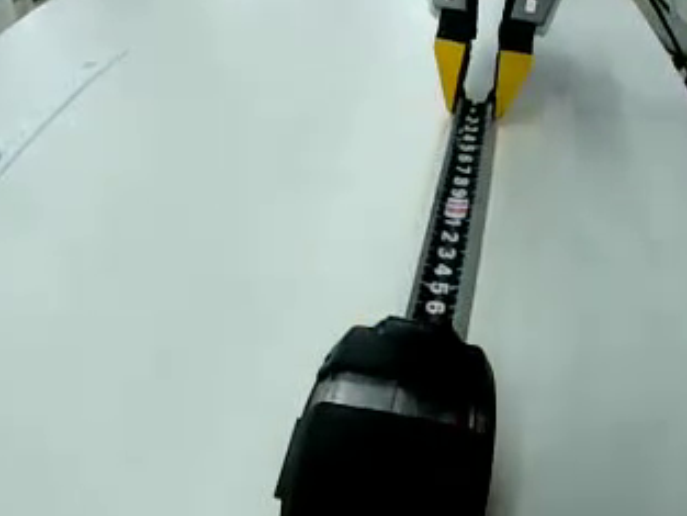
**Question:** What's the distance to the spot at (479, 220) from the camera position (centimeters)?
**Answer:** Looks like 24.0 centimeters.

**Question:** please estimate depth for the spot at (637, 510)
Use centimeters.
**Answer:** I'd say 14.3 centimeters.

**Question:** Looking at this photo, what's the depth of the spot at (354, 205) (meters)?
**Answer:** 0.259 meters, roughly.

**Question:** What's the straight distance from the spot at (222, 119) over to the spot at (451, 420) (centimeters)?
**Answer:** Close to 30.3 centimeters.

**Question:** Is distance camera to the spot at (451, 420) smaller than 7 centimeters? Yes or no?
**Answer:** no

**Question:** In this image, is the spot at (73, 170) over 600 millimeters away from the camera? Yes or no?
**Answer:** no

